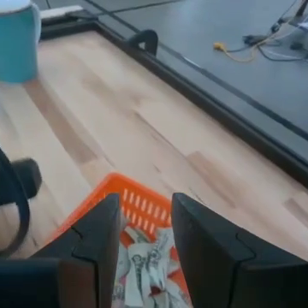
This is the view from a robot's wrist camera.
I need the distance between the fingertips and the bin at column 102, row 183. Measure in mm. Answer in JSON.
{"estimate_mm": 155}
